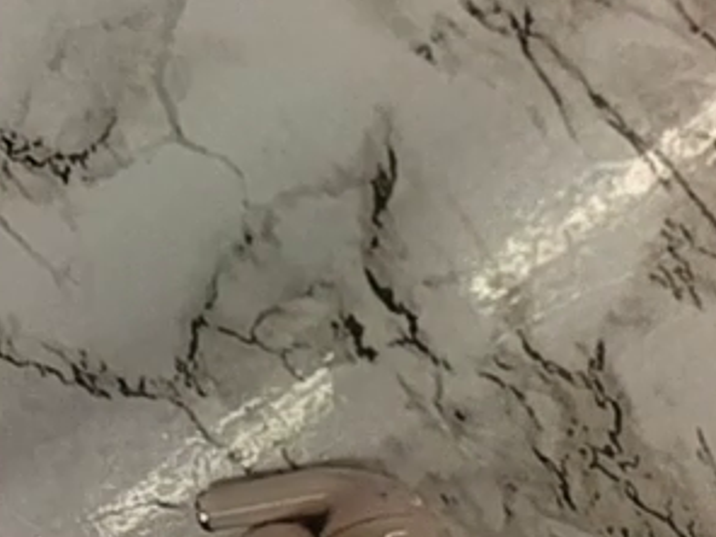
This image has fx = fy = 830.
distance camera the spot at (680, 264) approx. 11.3 cm
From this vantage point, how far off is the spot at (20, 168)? approx. 11.8 cm
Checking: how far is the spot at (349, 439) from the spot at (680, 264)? approx. 5.3 cm
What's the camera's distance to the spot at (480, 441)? approx. 11.4 cm
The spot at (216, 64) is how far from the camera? approx. 11.7 cm
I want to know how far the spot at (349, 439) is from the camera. approx. 11.5 cm
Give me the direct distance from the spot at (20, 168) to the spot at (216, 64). approx. 3.4 cm
